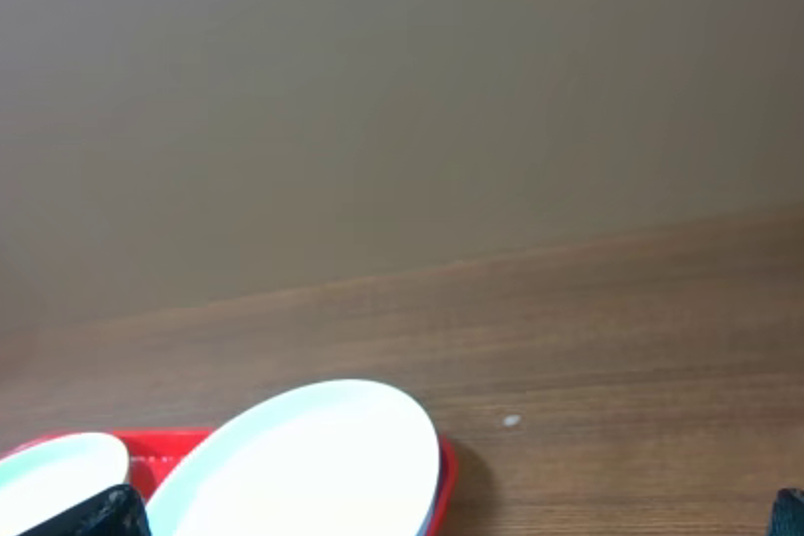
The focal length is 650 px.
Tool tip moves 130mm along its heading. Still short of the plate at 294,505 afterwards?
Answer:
Yes.
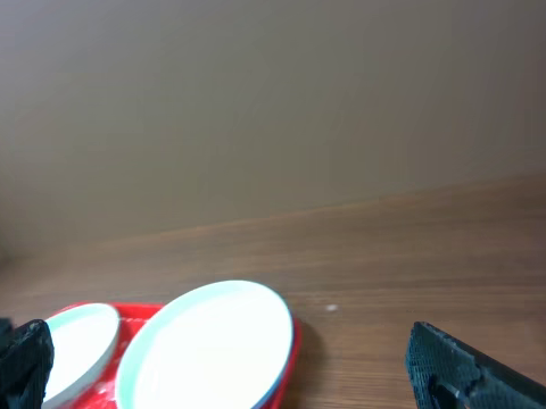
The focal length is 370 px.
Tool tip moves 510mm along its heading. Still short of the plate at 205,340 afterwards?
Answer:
No.
